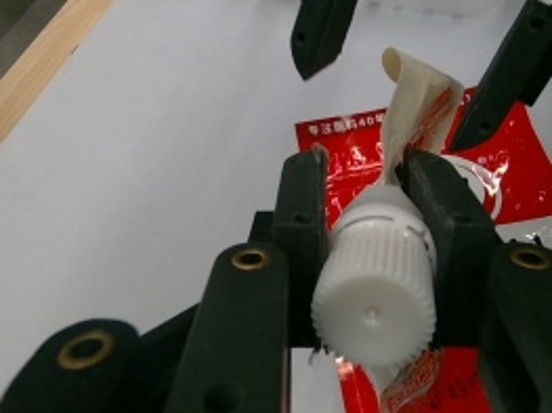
In a mirror-image copy of this photo, is the white screw cap at 374,292 to the left or right of the red seasoning packet at 506,170?
a: left
b: right
Answer: b
If the picture were rotated 90 degrees to the left, would the red seasoning packet at 506,170 sit above or below the white screw cap at 374,292?
a: below
b: above
Answer: b
